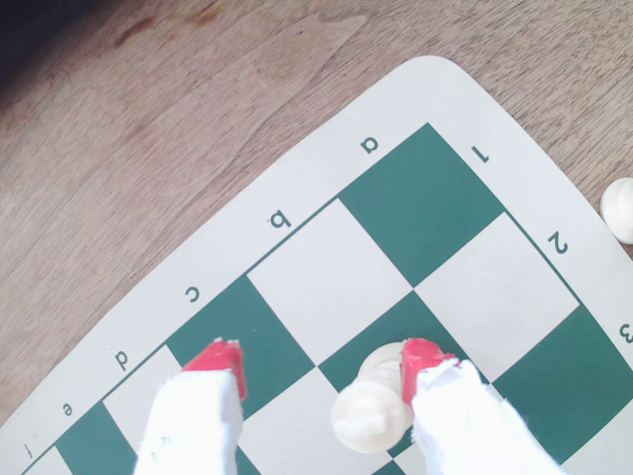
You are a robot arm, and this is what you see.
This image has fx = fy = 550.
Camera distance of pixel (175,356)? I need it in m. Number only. 0.17
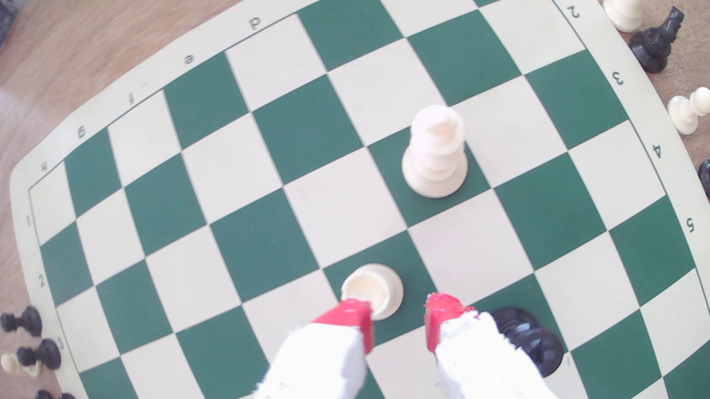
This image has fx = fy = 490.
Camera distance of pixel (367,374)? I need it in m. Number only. 0.18
